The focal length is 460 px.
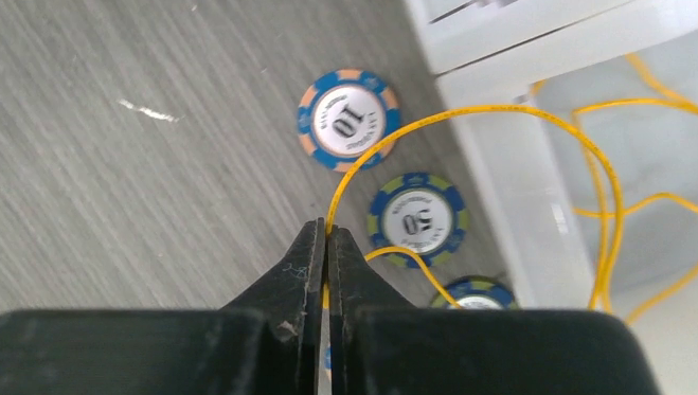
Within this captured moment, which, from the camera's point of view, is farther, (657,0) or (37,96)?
(37,96)

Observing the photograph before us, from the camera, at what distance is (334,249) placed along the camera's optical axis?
119 mm

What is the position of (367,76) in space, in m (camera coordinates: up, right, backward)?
(0.047, 0.007, -0.175)

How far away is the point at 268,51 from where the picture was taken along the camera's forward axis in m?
0.176

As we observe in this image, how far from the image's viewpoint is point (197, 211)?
191 mm

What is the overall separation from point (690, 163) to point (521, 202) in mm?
87

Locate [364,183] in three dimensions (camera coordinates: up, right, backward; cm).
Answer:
(0.6, 0.6, -18.6)

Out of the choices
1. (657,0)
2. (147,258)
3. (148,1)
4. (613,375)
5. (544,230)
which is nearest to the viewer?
(613,375)

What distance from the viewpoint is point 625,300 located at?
0.189 m

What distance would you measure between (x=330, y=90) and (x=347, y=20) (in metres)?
0.027

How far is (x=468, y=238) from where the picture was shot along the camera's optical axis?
18.9 centimetres

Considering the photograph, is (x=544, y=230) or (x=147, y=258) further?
(x=147, y=258)

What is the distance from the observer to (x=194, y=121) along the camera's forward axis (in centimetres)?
18.2

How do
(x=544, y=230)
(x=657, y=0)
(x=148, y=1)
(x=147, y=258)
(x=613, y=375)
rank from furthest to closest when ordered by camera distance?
(x=147, y=258), (x=148, y=1), (x=544, y=230), (x=657, y=0), (x=613, y=375)

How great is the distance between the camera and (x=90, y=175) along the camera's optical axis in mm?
188

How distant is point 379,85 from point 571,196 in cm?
8.8

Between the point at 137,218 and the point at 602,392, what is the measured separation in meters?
0.193

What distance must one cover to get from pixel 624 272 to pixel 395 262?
9.3cm

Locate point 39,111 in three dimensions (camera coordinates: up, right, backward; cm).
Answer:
(3.5, -12.8, -18.3)

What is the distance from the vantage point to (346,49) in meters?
0.175

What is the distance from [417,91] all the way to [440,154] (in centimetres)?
2.6

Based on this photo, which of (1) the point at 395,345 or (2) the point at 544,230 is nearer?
(1) the point at 395,345

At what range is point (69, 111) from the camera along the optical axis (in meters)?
0.183
